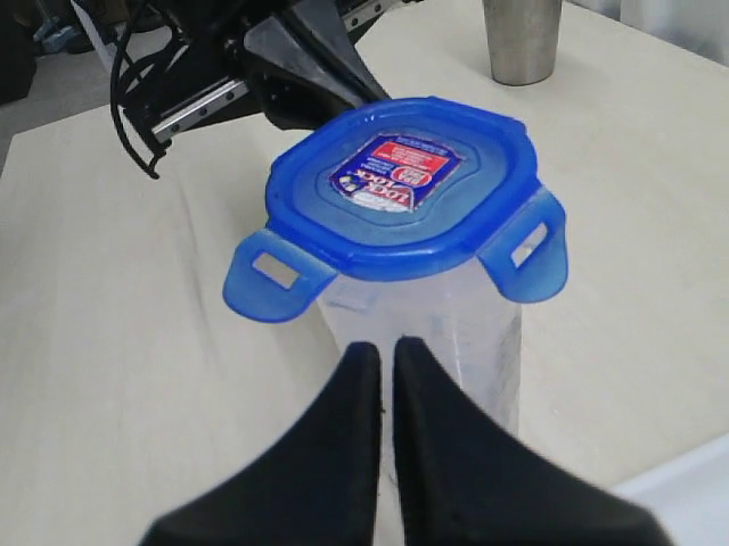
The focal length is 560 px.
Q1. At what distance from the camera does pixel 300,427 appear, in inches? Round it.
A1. Pixel 300,427 lies at roughly 3 inches from the camera.

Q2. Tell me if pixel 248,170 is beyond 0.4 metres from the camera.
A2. Yes

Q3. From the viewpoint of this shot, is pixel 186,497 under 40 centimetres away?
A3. Yes

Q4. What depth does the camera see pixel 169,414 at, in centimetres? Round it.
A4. Measured from the camera, pixel 169,414 is 36 centimetres away.

